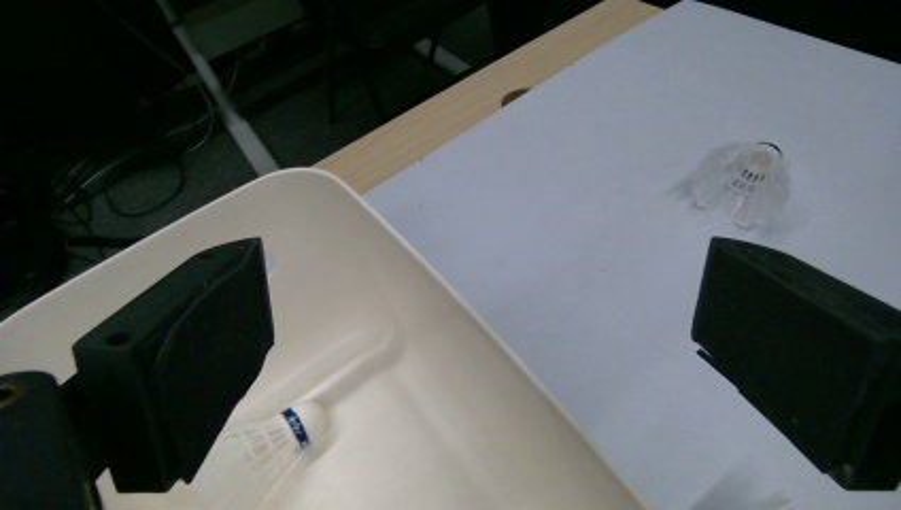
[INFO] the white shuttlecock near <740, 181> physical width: 0.075 metres
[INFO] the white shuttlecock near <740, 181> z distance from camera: 0.367 metres
